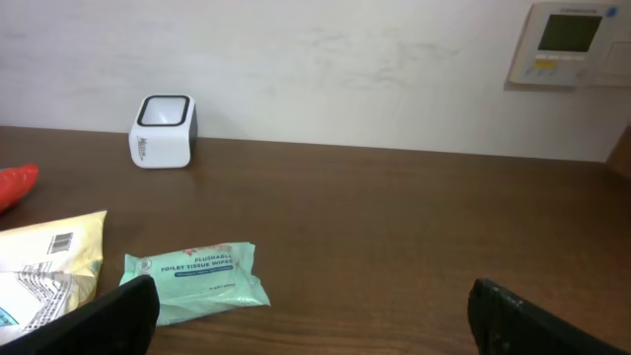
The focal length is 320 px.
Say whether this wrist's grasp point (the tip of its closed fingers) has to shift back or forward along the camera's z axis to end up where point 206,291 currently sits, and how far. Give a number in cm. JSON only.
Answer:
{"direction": "forward", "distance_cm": 17.9}

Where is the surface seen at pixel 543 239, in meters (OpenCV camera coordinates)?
(0.293, 0.080, 0.402)

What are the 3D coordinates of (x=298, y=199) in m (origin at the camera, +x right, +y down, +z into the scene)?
(-0.020, 0.033, 0.455)

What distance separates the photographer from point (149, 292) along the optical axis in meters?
0.091

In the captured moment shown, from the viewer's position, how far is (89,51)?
1.877 feet

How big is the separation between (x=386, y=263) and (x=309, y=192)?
0.545 ft

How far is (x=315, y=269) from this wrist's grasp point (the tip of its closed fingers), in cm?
25.1

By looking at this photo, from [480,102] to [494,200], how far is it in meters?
0.200

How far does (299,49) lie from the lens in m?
0.552

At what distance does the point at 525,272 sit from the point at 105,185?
1.822 feet

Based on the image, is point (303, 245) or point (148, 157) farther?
point (148, 157)

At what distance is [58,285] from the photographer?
26.8 centimetres

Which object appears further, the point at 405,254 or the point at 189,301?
the point at 405,254

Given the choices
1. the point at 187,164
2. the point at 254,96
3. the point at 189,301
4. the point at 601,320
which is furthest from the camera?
the point at 254,96

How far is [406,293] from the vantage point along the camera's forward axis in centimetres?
31.5

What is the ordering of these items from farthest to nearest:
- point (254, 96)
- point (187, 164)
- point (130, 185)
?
point (254, 96) → point (187, 164) → point (130, 185)

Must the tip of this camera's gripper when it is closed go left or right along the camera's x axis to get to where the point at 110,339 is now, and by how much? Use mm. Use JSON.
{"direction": "left", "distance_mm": 47}

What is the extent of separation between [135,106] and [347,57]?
0.414m

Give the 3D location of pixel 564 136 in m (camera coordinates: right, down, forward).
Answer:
(0.476, -0.075, 0.599)

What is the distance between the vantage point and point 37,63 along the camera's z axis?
0.587 meters

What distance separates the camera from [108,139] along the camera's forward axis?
607mm

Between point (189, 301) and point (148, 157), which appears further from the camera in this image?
point (148, 157)

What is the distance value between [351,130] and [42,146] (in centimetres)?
56.2

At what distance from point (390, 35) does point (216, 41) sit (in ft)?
0.980

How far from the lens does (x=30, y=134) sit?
60.9 cm

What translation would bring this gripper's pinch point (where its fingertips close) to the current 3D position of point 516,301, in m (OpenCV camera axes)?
(0.049, -0.005, -0.020)

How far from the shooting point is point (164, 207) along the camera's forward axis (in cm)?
42.3
